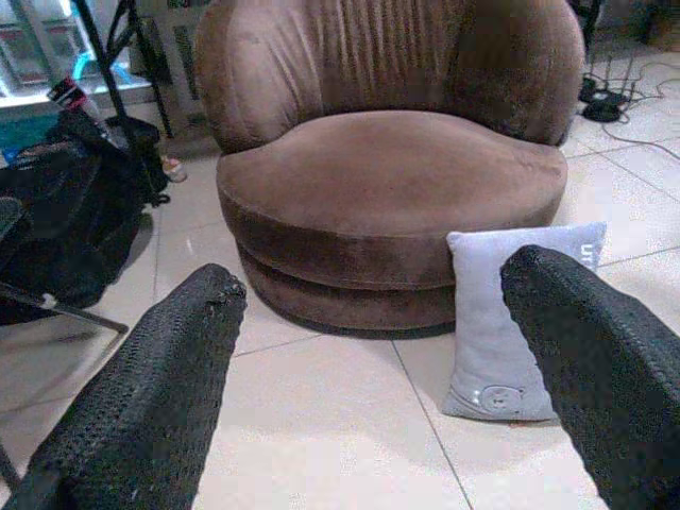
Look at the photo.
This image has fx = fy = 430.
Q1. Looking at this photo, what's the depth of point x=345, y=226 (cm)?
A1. About 80.1cm

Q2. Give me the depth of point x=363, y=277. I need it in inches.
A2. About 34.2in

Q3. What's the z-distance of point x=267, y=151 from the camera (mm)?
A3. About 974mm

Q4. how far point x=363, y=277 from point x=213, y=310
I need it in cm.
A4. About 78.8cm

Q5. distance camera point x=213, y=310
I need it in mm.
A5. About 85mm

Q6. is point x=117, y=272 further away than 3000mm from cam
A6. No

